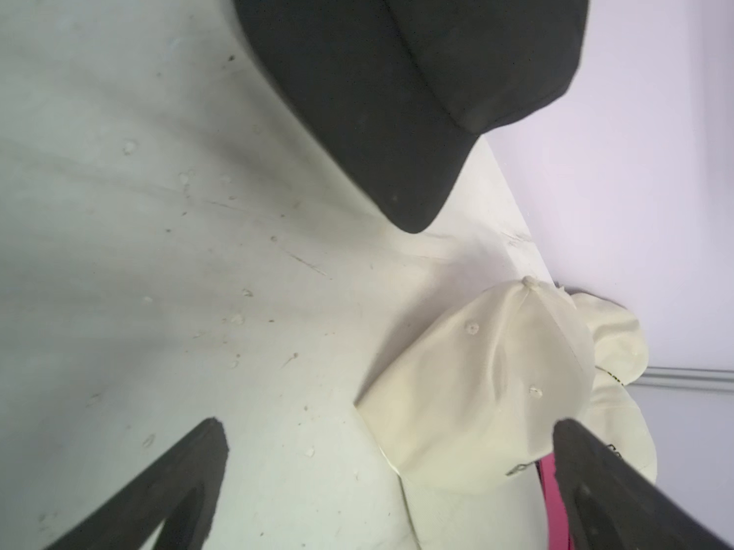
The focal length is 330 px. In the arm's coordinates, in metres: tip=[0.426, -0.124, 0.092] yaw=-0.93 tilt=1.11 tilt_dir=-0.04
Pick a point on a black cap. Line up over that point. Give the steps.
Black cap: at (408, 54)
Spot straight below the gripper: (256, 414)
Error right in the picture ≈ 0.034 m
Error up in the picture ≈ 0.169 m
Picture right, in the arm's axes = (cos(yaw), sin(yaw)) = (cos(-0.93), sin(-0.93)) = (0.598, -0.802)
Picture up, in the arm's axes = (-sin(yaw), cos(yaw)) = (0.802, 0.598)
Move = error right × picture right + error up × picture up = 0.034 × (0.598, -0.802) + 0.169 × (0.802, 0.598) = (0.156, 0.074) m
New position = tip + move = (0.426, -0.124) + (0.156, 0.074) = (0.582, -0.050) m
Length of the move = √(0.156² + 0.074²) = 0.173 m
Lined up to begin with (within 0.02 m)? 0.173 ≥ 0.02, so no
